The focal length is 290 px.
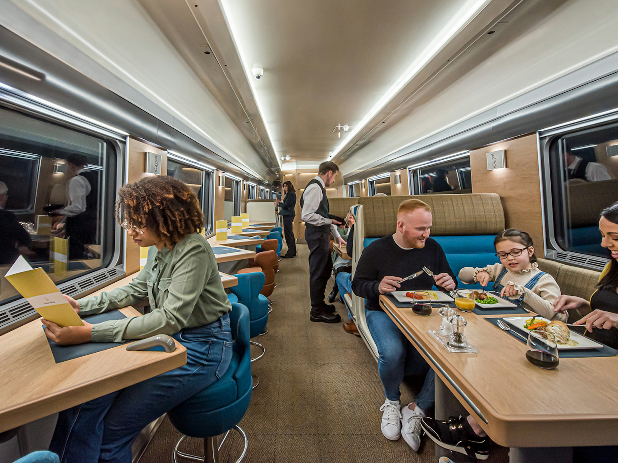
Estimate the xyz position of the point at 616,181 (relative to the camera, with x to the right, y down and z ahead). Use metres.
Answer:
(2.44, -0.41, 2.58)

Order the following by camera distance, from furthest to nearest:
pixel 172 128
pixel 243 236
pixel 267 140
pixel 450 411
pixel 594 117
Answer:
pixel 267 140 → pixel 243 236 → pixel 172 128 → pixel 594 117 → pixel 450 411

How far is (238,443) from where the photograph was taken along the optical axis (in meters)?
1.76

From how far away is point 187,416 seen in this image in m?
1.23

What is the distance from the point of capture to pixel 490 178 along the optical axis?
3730mm

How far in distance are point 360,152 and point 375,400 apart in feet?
26.6

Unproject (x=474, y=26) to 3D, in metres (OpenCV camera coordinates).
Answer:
(1.48, -1.87, 2.78)

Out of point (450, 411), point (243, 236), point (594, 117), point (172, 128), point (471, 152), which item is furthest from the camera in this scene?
point (243, 236)

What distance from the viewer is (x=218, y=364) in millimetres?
1327

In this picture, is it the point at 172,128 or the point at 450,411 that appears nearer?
the point at 450,411

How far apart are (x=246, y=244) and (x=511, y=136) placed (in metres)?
3.41

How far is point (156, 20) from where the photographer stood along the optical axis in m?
2.55

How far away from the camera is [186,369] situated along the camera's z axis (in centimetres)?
121

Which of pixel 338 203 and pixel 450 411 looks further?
pixel 338 203

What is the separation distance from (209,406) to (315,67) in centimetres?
406

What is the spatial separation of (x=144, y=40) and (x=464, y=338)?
131 inches

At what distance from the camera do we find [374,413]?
2.10 meters

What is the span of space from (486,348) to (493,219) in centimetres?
244

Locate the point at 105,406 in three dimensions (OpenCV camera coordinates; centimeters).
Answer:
(-82, 70, 107)

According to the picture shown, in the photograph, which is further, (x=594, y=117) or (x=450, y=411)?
(x=594, y=117)

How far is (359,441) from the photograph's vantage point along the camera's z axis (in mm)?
1852

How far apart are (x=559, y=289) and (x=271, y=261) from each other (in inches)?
92.5

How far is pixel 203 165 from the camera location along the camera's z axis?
14.1 ft
